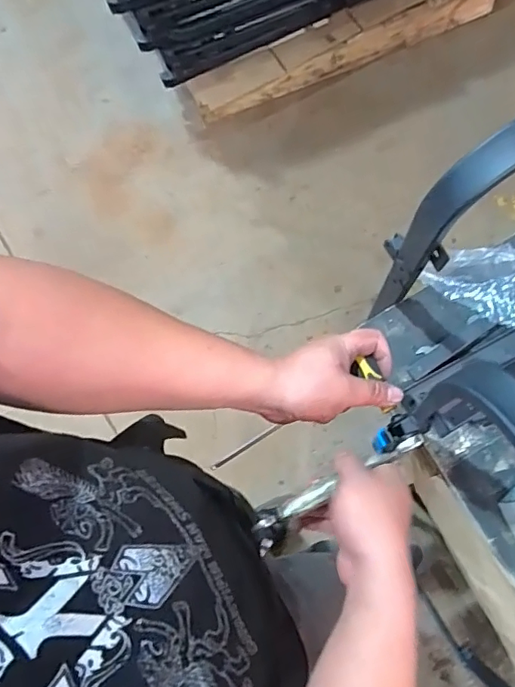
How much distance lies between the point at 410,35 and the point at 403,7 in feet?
0.260

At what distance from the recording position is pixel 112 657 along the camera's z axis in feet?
0.867

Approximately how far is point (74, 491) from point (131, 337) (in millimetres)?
119

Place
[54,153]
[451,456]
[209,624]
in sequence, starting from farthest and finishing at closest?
[54,153] → [451,456] → [209,624]

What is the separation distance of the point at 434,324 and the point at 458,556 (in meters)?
0.645

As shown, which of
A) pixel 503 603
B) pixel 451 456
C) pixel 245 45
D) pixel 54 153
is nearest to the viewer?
pixel 451 456

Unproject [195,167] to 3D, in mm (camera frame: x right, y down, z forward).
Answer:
(-148, -509, 1661)

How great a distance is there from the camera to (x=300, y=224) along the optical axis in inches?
60.36

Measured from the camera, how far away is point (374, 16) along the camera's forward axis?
157.1 centimetres

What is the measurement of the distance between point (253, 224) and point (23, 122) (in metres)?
0.807

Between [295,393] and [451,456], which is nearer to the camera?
[295,393]

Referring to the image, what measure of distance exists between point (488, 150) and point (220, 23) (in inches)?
52.11

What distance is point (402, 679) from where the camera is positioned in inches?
12.35

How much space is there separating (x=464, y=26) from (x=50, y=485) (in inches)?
75.45

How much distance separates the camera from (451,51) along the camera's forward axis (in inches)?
65.52

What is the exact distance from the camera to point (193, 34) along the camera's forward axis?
1471 millimetres

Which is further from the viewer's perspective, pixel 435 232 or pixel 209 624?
pixel 435 232

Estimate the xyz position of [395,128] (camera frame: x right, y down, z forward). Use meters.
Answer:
(0.435, -0.639, 1.559)

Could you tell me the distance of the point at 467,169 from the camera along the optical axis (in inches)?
14.43

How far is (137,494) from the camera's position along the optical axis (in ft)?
1.171

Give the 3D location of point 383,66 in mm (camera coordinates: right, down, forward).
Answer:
(428, -872, 1677)

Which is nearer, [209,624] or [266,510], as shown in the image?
[209,624]

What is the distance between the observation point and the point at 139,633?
0.922 ft
